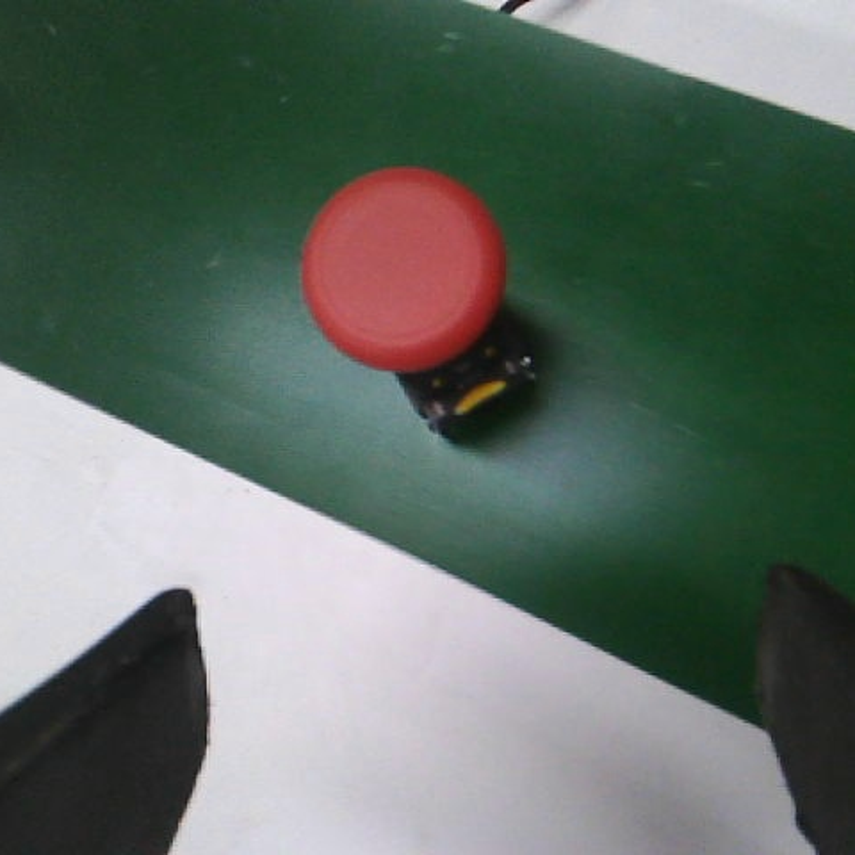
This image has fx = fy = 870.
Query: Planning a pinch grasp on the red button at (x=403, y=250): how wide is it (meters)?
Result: 0.04
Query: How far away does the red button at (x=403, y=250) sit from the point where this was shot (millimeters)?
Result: 164
